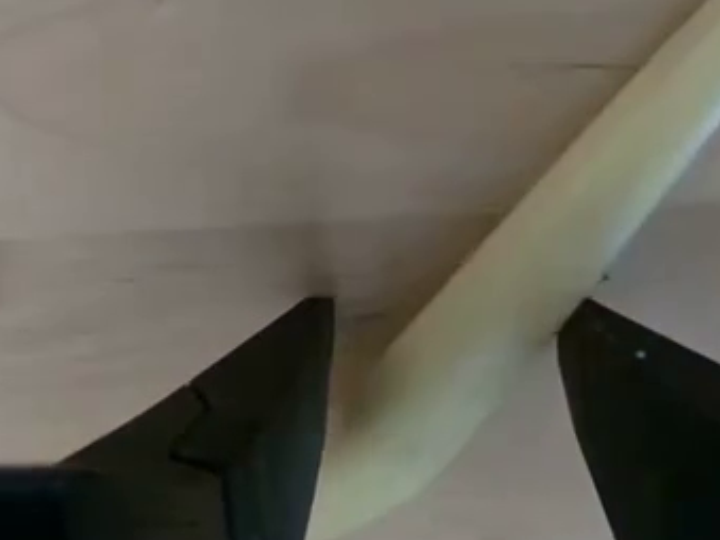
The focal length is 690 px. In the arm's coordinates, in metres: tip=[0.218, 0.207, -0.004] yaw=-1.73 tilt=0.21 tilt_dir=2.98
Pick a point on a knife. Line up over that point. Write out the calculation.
Knife: pixel (440, 377)
Going straight down, the gripper lands at: (441, 328)
Gap right in the picture: about -0.001 m
Gap up in the picture: about -0.003 m
Picture right, in the arm's axes = (cos(yaw), sin(yaw)) = (cos(-1.73), sin(-1.73)) = (-0.159, -0.987)
Picture up, in the arm's axes = (-sin(yaw), cos(yaw)) = (0.987, -0.159)
Move = gap right * picture right + gap up * picture up = -0.001 * (-0.159, -0.987) + (-0.003) * (0.987, -0.159) = (-0.003, 0.001) m
Target = tip + move = (0.218, 0.207) + (-0.003, 0.001) = (0.215, 0.208) m
Length of the move = sqrt((-0.003)^2 + 0.001^2) = 0.003 m
Already lined up (within 0.02 m)? 0.003 < 0.02, so yes
